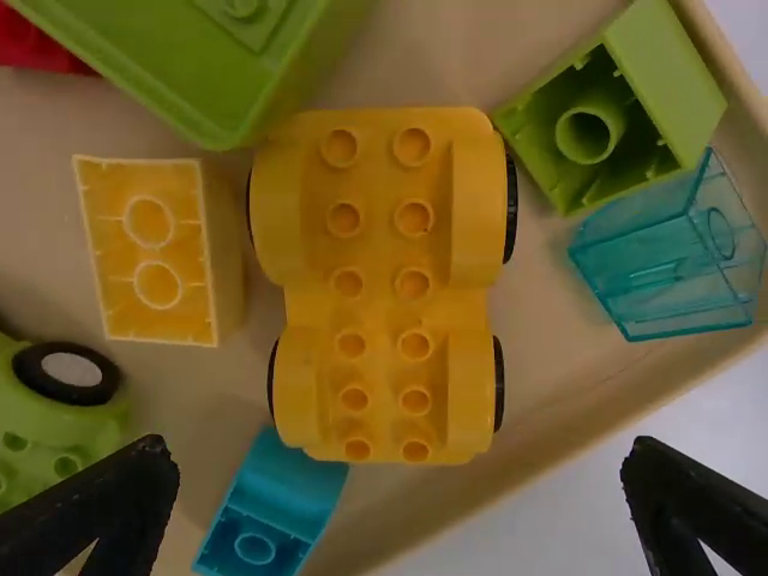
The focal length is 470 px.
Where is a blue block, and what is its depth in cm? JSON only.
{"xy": [269, 505], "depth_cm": 14.4}
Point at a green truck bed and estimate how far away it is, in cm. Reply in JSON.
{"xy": [217, 60], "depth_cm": 9.7}
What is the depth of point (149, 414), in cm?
16.3
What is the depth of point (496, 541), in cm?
17.2
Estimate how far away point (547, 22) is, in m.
0.11
